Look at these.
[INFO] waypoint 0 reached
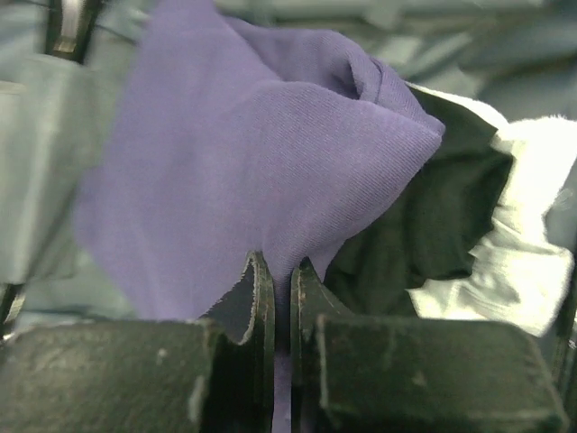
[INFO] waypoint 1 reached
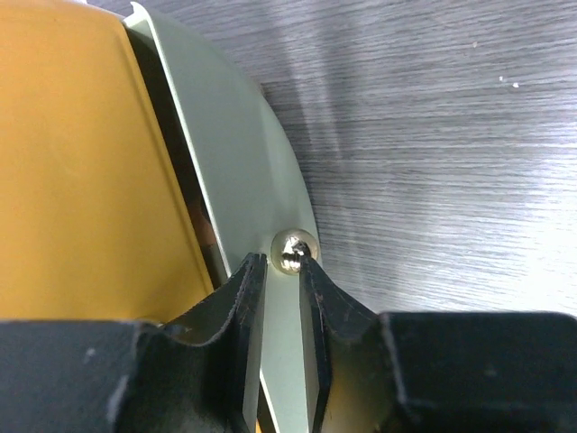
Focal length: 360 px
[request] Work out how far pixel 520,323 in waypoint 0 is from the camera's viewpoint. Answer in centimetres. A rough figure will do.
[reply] 18 cm
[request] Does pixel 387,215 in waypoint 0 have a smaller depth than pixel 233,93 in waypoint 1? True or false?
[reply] false
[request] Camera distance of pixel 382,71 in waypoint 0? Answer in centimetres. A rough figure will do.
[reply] 14 cm
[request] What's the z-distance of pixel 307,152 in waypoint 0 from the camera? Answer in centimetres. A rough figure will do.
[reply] 13 cm
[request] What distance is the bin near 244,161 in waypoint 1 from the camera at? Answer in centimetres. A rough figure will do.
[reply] 15 cm
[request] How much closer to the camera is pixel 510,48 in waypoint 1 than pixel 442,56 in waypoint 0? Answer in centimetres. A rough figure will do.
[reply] 13 cm
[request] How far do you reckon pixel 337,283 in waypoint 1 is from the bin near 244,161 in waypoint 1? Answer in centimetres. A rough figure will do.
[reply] 12 cm
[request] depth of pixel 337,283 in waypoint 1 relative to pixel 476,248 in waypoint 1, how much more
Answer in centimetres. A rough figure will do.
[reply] 5 cm
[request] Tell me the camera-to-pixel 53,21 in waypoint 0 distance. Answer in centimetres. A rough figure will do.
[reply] 32 cm
